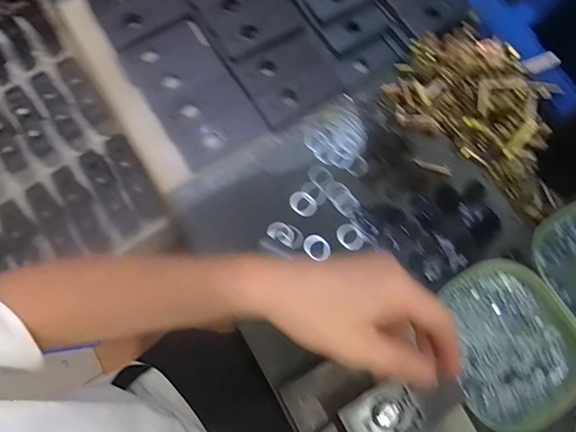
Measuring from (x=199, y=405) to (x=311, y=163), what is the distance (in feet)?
1.15

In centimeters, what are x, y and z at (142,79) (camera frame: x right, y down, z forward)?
(-18.0, -16.9, 50.5)

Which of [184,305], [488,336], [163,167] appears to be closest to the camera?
[184,305]

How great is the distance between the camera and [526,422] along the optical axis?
0.40 meters

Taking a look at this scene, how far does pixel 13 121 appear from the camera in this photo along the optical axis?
65.9 cm

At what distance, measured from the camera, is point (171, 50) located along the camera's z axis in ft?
1.69

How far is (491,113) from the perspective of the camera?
1.547 ft

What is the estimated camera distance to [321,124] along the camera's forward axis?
0.50 meters

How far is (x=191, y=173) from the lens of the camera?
18.88 inches

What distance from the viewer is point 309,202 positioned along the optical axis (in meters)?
0.48

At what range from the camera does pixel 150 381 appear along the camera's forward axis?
1.737 feet

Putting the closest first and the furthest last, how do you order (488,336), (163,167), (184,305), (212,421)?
(184,305) < (488,336) < (163,167) < (212,421)

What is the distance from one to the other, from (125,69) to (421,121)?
1.204ft

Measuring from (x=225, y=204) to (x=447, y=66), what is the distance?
30.2cm

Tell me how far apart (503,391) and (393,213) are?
214 mm

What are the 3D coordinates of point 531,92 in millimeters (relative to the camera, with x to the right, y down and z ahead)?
(276, -140, 462)

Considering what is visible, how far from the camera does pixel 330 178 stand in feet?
1.59

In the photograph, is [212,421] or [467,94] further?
[212,421]

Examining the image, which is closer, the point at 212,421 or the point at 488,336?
the point at 488,336

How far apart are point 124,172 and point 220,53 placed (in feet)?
0.82

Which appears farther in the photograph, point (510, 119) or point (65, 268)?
point (510, 119)

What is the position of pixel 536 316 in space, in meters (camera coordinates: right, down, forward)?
(0.266, 0.108, 0.439)

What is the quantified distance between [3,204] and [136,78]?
0.32 meters
